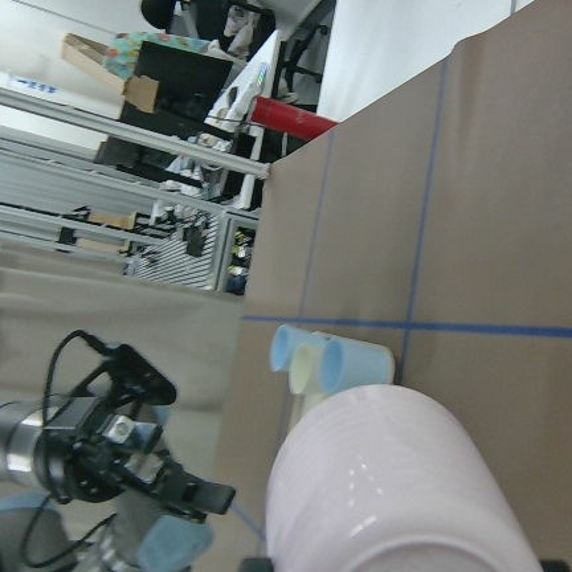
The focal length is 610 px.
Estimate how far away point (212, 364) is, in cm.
206.4
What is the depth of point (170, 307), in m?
2.005
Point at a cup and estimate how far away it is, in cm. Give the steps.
Position in the image: (354, 363)
Opposite edges: (321, 366), (393, 366)
Span in pixels = 393 - 321 = 72 px
Real span ~ 10.3 cm
Depth = focal length * real span / span in pixels = 610 * 10.3 / 72 = 87.3 cm
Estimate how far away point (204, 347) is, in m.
2.053
